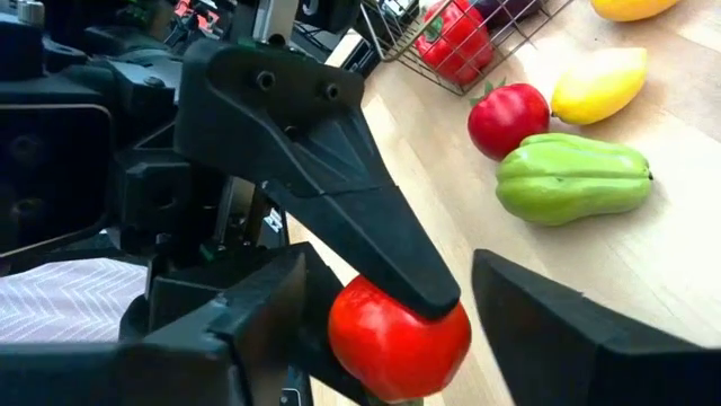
The displacement from the fingertips to the small red tomato at (397, 337) in the end-effector frame is 0 centimetres to the left, 0 centimetres down and 3 centimetres back.
